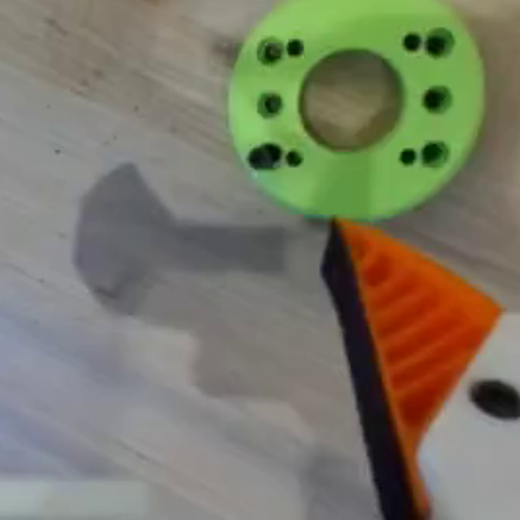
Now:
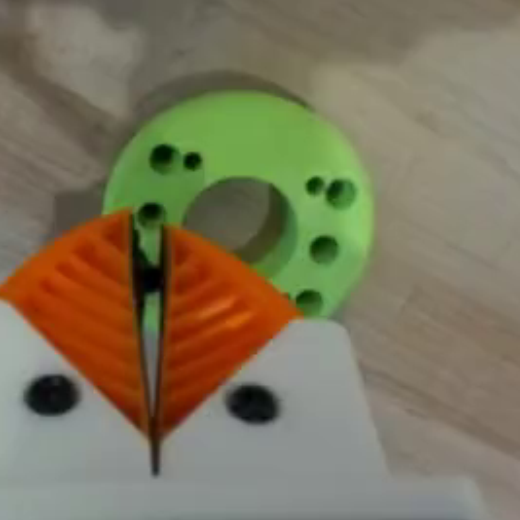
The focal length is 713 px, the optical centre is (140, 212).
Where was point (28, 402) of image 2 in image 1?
on the gripper
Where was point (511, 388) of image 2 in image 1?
out of view
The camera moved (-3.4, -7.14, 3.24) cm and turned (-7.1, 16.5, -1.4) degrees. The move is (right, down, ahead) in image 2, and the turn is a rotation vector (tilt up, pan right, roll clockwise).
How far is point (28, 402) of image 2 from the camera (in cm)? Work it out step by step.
In image 1: it moves with the camera, so can't triangulate
Depth by eye ≈ 13.3 cm
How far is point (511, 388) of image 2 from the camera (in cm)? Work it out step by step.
In image 1: out of view, so can't triangulate
Depth by eye ≈ 26.9 cm
